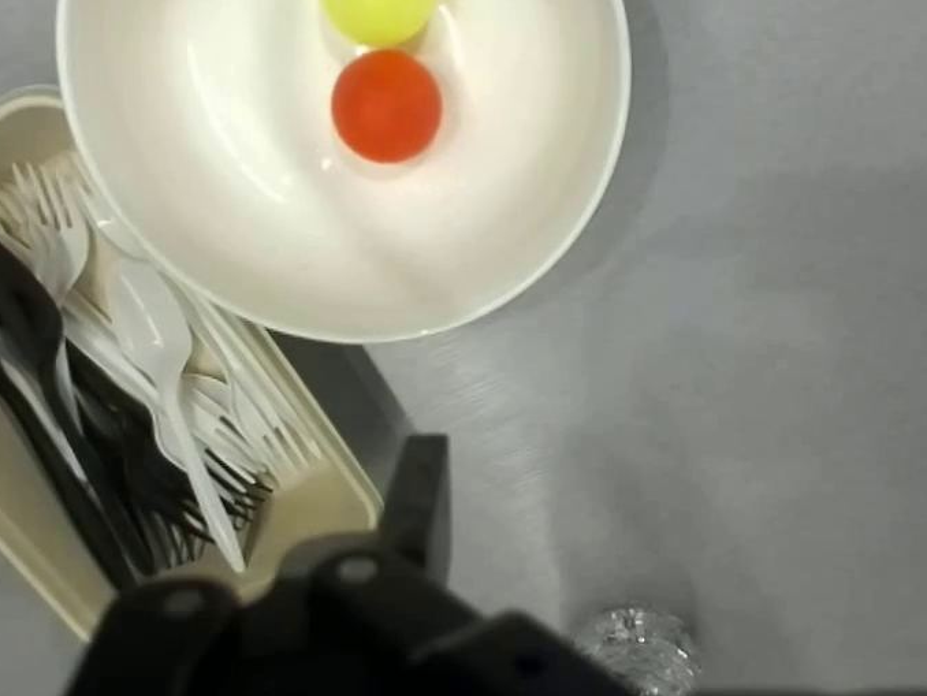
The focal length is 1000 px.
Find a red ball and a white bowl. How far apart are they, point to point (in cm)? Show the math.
Red ball: pixel (384, 89), depth: about 35.2 cm
White bowl: pixel (347, 250), depth: about 38.2 cm
Gap in the image plane: about 5.7 cm
Depth gap = 38.2 - 35.2 = 3.0 cm
Total distance = sqrt(gap in the image plane^2 + depth gap^2) = sqrt(5.7^2 + 3.0^2) = 6.4 cm
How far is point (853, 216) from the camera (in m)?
0.405
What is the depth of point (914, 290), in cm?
41.9
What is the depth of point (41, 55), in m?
0.378
